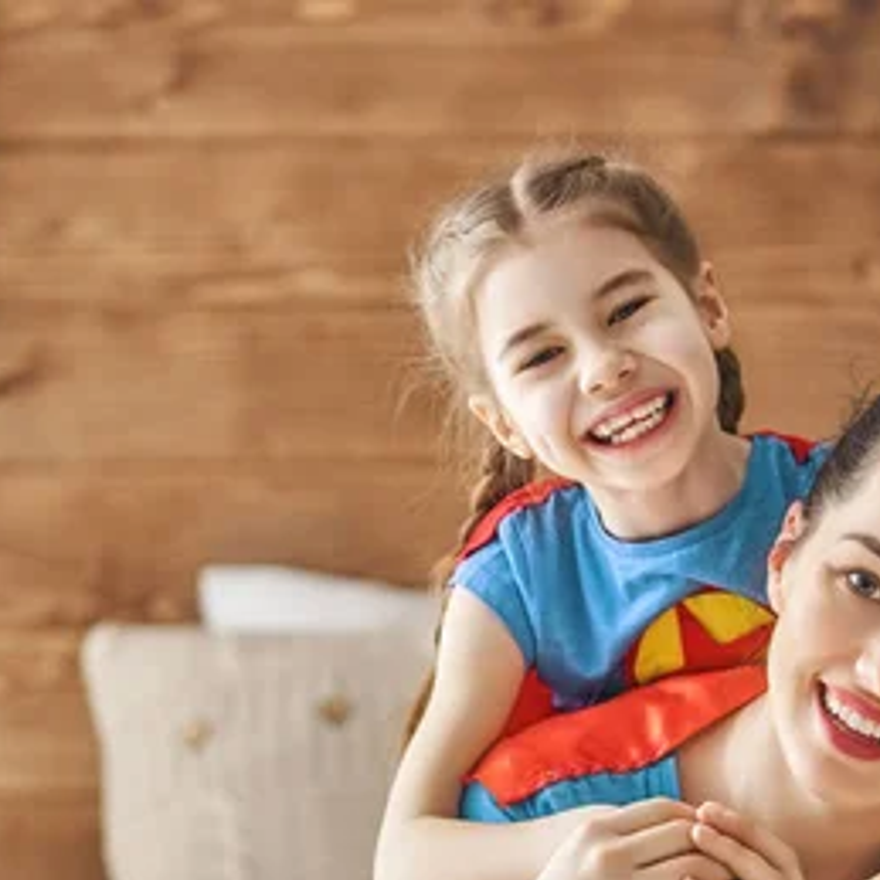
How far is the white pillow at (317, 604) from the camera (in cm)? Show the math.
Edge pixels: (197, 600), (436, 601)
Physical size ≈ 27.9 cm
Size in pixels = √((436 - 197)² + (601 - 600)²) = 239 px
Focal length ≈ 2790 px
Depth = focal length × physical size / size in pixels = 2790 × 27.9 / 239 = 325.7 cm
